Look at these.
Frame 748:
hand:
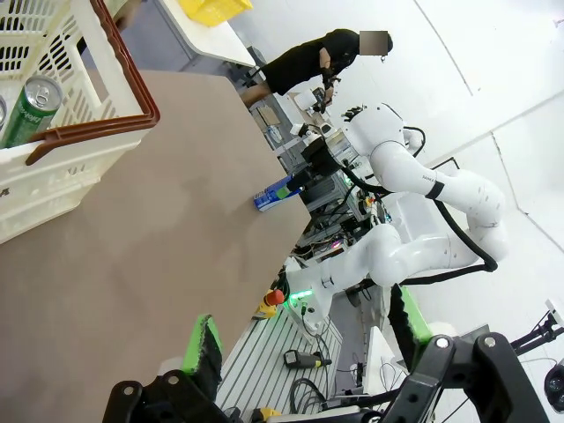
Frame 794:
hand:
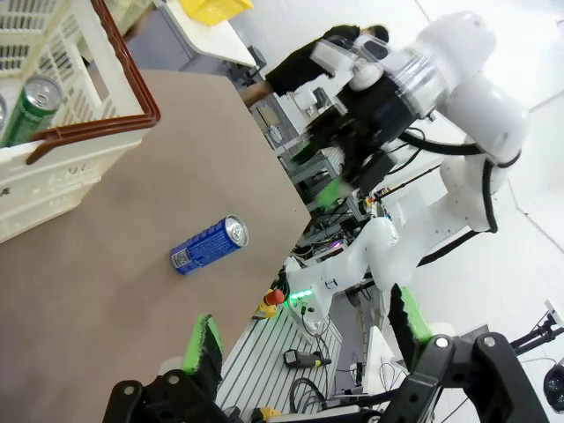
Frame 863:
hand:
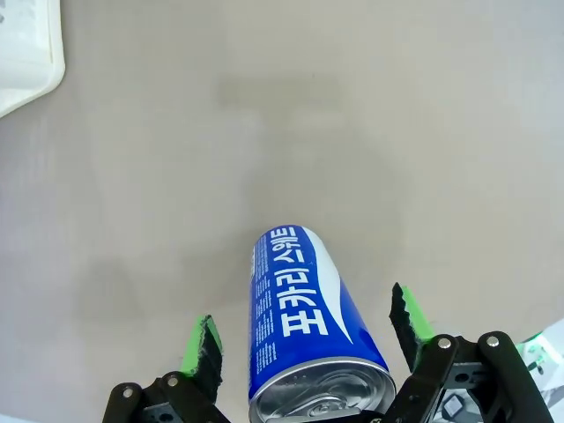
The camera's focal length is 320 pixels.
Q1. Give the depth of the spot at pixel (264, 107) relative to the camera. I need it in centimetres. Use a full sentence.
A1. The camera sees the spot at pixel (264, 107) at a depth of 19.1 centimeters.

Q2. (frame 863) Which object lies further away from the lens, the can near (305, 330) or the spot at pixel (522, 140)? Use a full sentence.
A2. Between the can near (305, 330) and the spot at pixel (522, 140), the more distant from the lens is the spot at pixel (522, 140).

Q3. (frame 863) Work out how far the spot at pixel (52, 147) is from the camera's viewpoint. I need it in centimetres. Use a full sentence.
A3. The estimated depth of the spot at pixel (52, 147) from the camera is 18.3 centimeters.

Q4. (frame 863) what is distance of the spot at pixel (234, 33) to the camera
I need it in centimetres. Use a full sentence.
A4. The photo places the spot at pixel (234, 33) at a depth of 17.5 centimeters.

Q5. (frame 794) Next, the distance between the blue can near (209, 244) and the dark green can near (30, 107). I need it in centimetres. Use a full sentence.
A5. The vector from the blue can near (209, 244) to the dark green can near (30, 107) has a length of 31.4 centimeters.

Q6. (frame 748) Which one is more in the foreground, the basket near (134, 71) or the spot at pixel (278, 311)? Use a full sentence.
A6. Between the basket near (134, 71) and the spot at pixel (278, 311), the one more in the foreground is the basket near (134, 71).

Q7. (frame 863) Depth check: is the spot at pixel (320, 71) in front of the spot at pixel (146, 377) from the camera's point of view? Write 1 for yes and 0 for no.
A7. 1

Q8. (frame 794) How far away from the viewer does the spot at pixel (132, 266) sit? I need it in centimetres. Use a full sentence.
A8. The spot at pixel (132, 266) has a depth from the camera of 43.6 centimeters.

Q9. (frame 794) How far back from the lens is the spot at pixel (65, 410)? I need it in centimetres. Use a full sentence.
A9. The photo places the spot at pixel (65, 410) at a depth of 25.0 centimeters.

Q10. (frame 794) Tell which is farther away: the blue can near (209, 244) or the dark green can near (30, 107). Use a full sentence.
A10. Of the two, the blue can near (209, 244) and the dark green can near (30, 107), the farther is the blue can.

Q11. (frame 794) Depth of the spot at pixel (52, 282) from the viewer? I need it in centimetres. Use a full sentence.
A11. Looking through the camera, the spot at pixel (52, 282) is about 31.3 centimeters away.

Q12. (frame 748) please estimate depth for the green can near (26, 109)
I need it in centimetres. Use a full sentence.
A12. Relative to the camera, the green can near (26, 109) sits at a depth of 23.6 centimeters.

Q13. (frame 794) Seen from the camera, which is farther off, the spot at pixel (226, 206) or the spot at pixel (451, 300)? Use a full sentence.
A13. Of the pair the spot at pixel (226, 206) and the spot at pixel (451, 300), the one farther out is the spot at pixel (451, 300).

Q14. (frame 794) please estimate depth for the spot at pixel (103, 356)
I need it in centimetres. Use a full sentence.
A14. The z-distance from the camera to the spot at pixel (103, 356) is 33.0 centimeters.

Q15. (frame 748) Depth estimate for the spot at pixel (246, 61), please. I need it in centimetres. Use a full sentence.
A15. As far as I can tell, the spot at pixel (246, 61) is 133.3 centimeters from the camera.

